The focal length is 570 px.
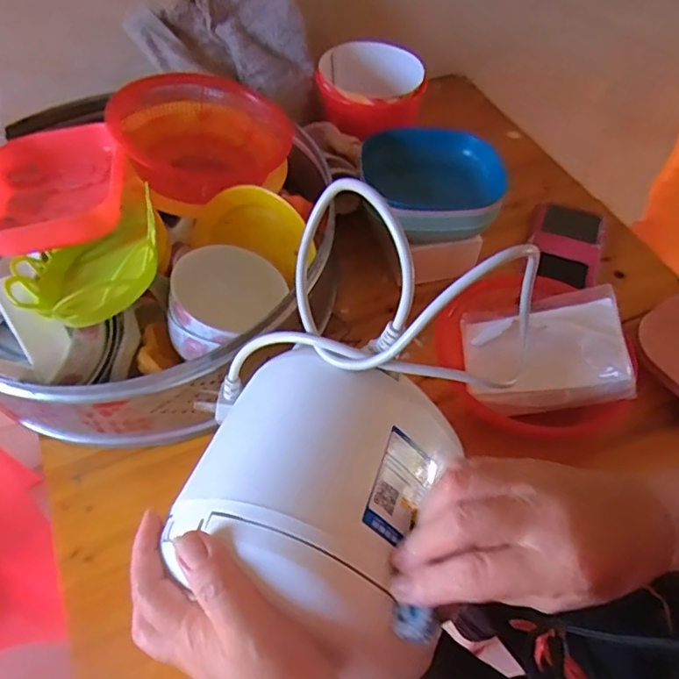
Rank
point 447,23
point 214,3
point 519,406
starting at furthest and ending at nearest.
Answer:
1. point 447,23
2. point 214,3
3. point 519,406

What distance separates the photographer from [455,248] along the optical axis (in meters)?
0.602

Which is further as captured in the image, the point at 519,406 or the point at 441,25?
the point at 441,25

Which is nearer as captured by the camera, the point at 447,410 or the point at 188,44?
the point at 447,410

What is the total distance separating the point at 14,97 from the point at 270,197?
40.8cm

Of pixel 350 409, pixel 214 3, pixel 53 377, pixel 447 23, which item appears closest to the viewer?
pixel 350 409

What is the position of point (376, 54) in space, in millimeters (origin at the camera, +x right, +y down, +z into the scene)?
(47, -357, 717)

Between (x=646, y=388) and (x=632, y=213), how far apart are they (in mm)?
1285

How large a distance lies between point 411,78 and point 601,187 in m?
1.056

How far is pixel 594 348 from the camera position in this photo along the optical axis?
1.542 feet

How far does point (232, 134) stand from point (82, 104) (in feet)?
0.544

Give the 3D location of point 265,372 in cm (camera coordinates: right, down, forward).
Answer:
(-5.0, 2.2, 38.9)

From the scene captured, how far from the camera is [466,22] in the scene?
949 millimetres

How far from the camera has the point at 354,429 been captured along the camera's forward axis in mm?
340

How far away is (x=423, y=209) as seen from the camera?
1.803 feet

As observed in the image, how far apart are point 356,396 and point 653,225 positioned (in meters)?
1.093

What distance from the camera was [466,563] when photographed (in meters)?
0.274

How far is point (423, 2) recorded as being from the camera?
0.956 metres

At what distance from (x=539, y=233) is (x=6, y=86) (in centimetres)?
65.5

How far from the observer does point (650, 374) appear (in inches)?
21.39

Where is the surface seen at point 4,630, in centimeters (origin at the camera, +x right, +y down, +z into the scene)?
(-33.9, 29.5, 57.9)

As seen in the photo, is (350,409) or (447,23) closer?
(350,409)

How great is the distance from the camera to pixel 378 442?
341 mm
